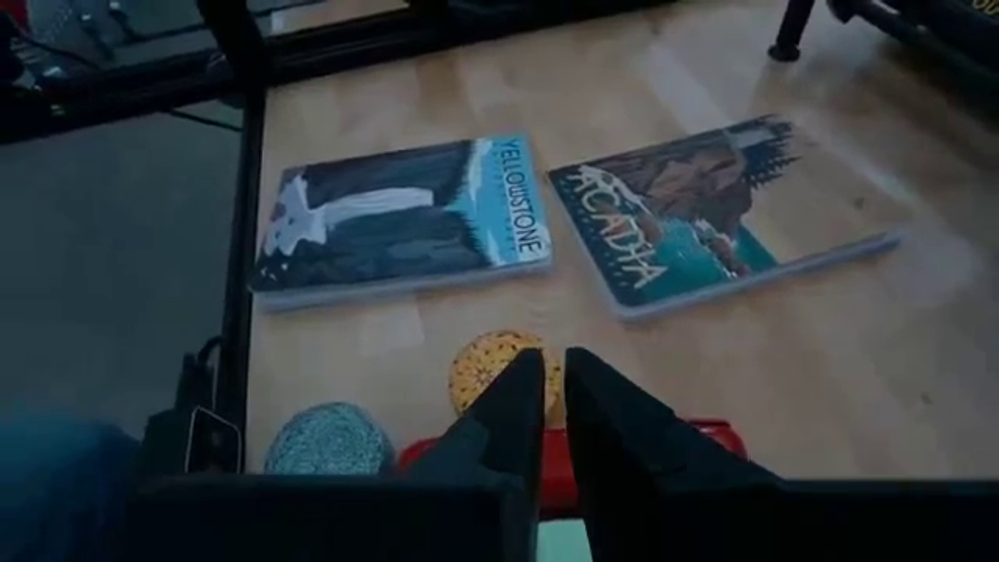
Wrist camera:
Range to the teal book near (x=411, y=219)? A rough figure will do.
~40 centimeters

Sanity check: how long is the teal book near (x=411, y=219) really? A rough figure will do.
~22 centimeters

